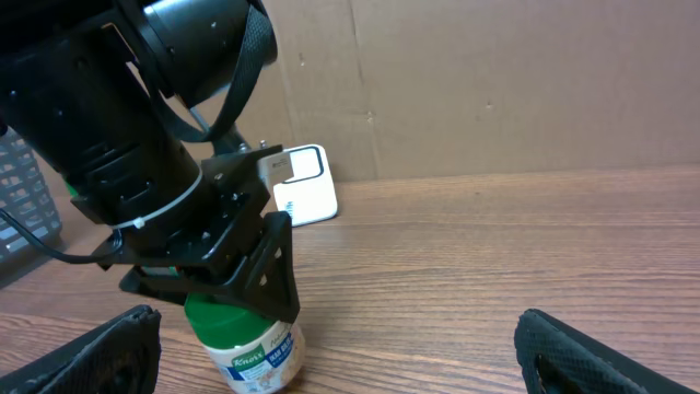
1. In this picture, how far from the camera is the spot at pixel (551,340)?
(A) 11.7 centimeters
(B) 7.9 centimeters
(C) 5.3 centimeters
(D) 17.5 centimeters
(B) 7.9 centimeters
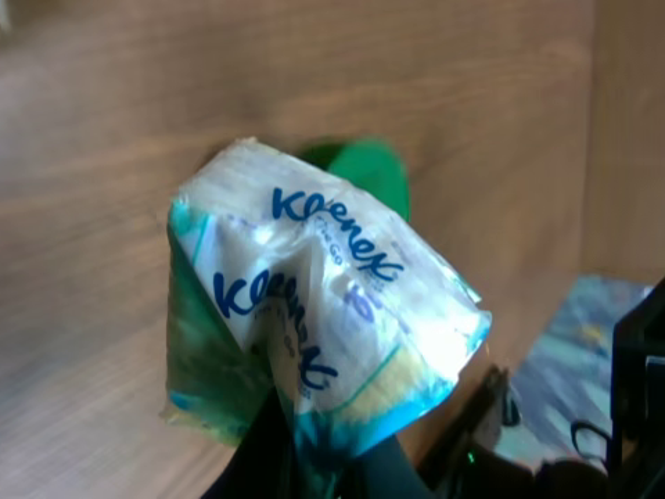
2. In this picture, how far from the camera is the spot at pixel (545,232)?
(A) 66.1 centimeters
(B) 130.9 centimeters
(A) 66.1 centimeters
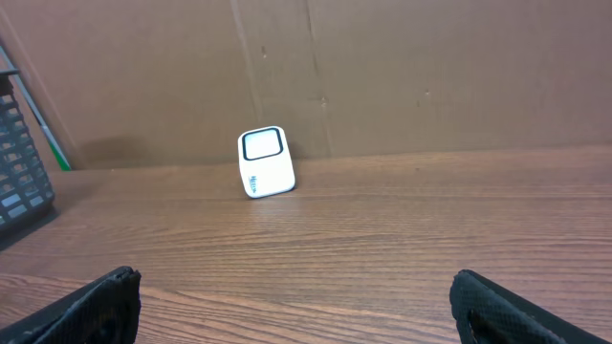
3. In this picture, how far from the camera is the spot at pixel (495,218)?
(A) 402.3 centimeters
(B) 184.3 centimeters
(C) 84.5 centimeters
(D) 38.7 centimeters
(D) 38.7 centimeters
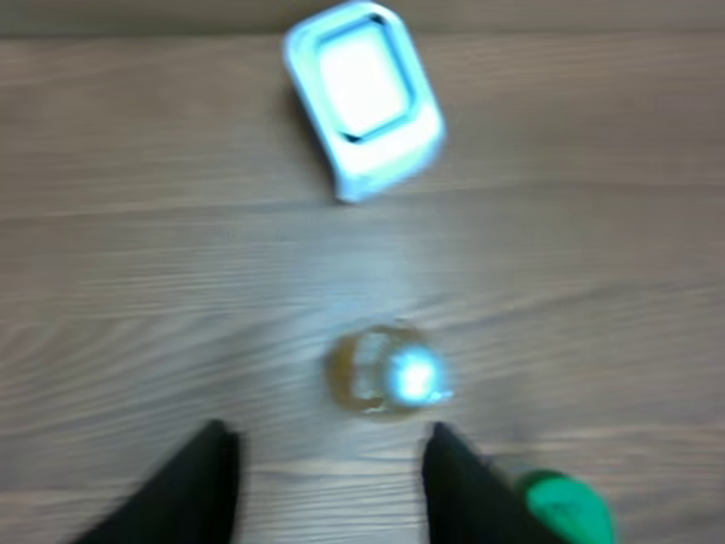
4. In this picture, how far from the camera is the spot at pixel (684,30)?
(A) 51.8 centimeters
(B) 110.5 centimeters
(A) 51.8 centimeters
